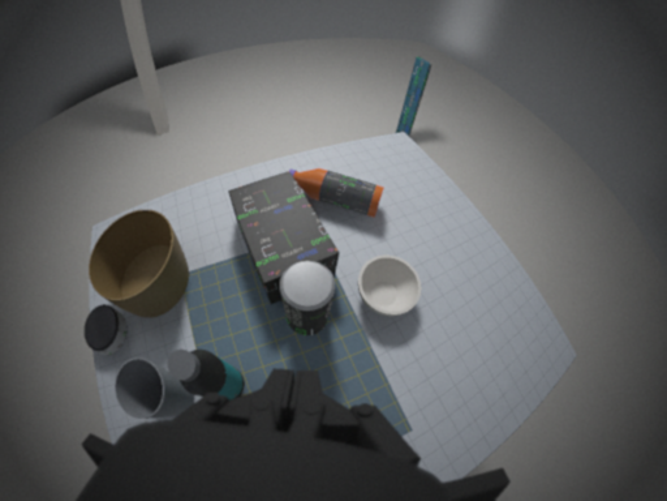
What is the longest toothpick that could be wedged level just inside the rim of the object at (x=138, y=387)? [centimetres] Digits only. 7
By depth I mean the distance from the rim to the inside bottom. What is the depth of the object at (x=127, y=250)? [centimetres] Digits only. 9
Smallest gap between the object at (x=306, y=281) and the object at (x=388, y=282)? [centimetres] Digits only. 5
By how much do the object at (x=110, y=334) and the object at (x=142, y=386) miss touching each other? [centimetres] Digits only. 10
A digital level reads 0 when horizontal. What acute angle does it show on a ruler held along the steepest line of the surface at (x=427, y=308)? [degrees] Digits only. 0
